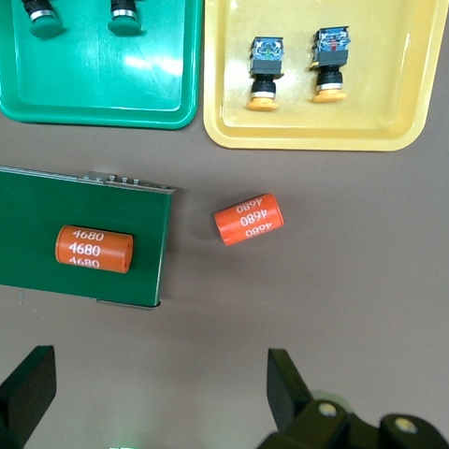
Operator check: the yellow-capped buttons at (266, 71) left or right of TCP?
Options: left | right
right
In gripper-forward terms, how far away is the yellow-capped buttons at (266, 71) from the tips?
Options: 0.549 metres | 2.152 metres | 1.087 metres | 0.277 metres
0.277 metres
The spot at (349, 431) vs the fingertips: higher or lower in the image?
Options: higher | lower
lower
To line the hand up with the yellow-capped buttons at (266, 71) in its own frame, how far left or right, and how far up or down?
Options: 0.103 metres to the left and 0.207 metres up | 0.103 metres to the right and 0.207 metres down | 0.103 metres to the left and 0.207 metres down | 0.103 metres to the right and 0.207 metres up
0.103 metres to the right and 0.207 metres up
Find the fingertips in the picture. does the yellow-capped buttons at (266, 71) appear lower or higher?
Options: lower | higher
higher
